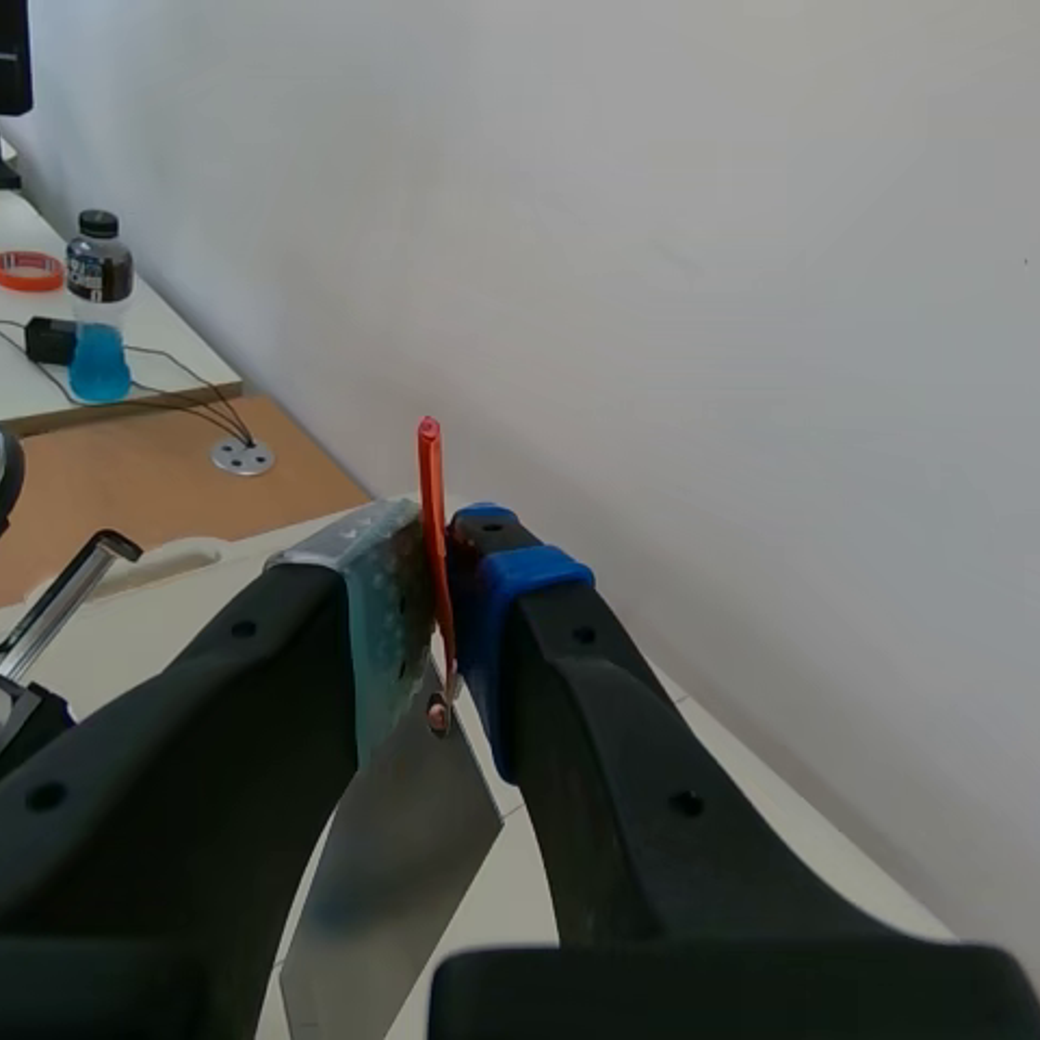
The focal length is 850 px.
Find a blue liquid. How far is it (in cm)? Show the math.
Position in the image: (98, 367)
Edge pixels: (99, 326), (99, 401)
Apparent span = 401 − 326 = 75 px
Real span ≈ 9.0 cm
Depth = focal length × real span / apparent span = 850 × 9.0 / 75 = 102.0 cm
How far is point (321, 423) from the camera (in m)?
1.075
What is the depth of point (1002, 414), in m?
0.538
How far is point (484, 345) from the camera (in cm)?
83.9
